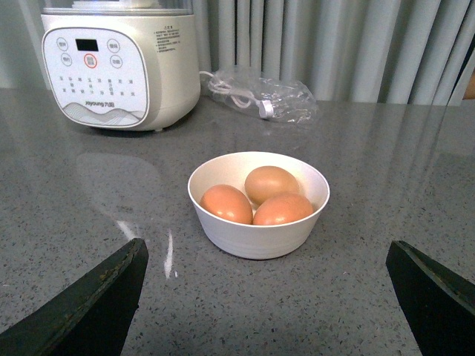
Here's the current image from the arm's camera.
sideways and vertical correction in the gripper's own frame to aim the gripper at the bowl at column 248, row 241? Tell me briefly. You'd move 0.001m to the left and 0.076m down.
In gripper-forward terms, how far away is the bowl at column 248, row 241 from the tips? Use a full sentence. Moving straight along its axis, the tool tip reaches the level of the bowl at column 248, row 241 after 0.089m.
